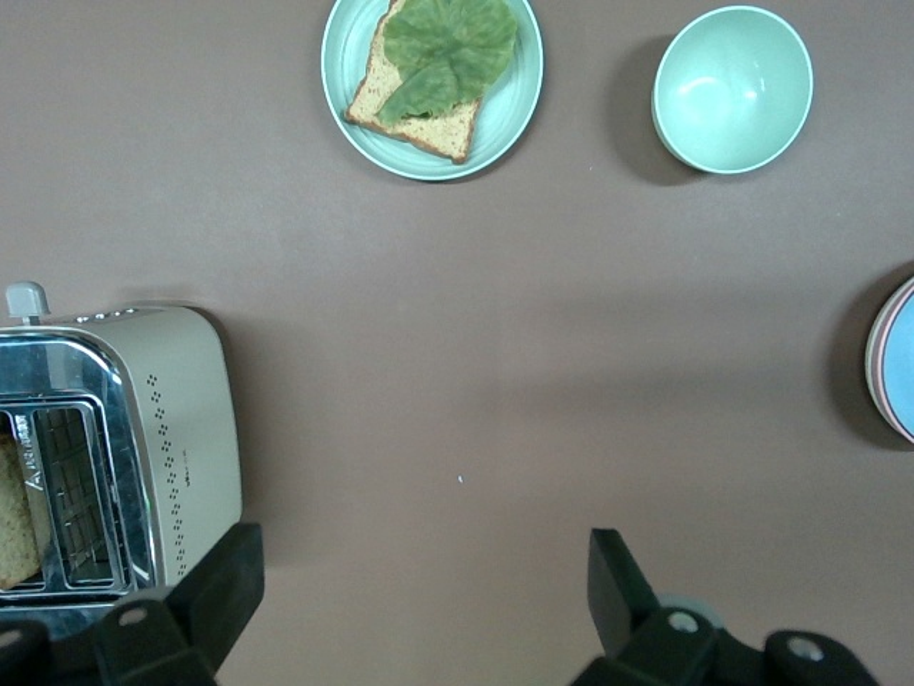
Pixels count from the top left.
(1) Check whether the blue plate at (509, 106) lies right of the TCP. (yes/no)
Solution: yes
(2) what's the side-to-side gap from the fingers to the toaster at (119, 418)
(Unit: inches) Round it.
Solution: left: 9 in
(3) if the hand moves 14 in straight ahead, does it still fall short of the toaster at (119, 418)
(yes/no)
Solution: no
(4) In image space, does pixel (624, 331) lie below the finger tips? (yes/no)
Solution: no
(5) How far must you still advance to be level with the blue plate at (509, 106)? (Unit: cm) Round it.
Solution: 37 cm
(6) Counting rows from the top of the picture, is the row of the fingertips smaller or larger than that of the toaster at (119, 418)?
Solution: larger
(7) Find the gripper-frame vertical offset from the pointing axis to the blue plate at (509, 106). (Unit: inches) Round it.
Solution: up: 10 in
